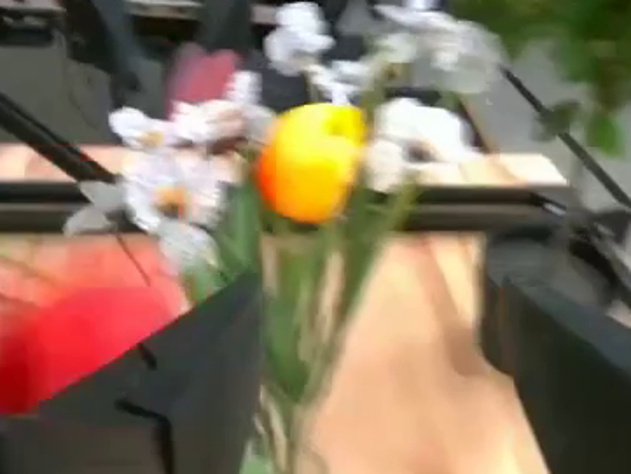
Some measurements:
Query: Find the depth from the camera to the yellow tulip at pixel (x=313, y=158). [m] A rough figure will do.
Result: Approximately 0.17 m.
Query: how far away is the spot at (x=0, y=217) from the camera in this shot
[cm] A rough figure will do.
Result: 61 cm from the camera.
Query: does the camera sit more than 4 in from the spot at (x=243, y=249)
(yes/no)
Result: Yes
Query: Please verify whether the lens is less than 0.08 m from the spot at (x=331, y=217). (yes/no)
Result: No
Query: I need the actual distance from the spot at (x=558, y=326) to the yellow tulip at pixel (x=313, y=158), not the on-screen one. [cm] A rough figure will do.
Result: The distance is about 10 cm.
